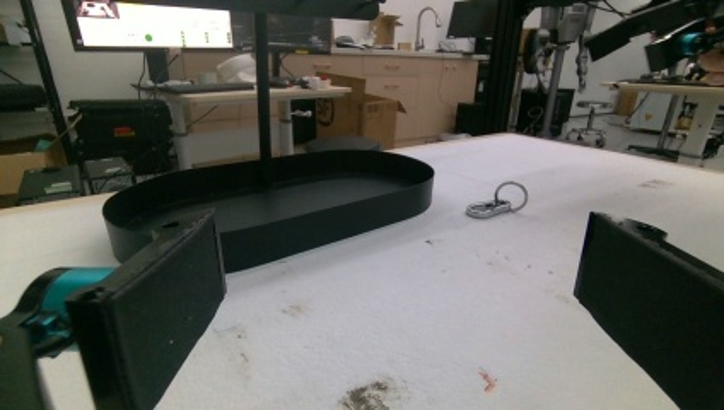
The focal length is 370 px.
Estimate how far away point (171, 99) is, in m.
1.401
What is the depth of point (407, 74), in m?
3.081
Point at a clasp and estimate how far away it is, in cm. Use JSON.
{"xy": [497, 204], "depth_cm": 36.9}
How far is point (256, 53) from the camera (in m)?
0.342
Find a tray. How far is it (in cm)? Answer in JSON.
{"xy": [282, 228], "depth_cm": 25.8}
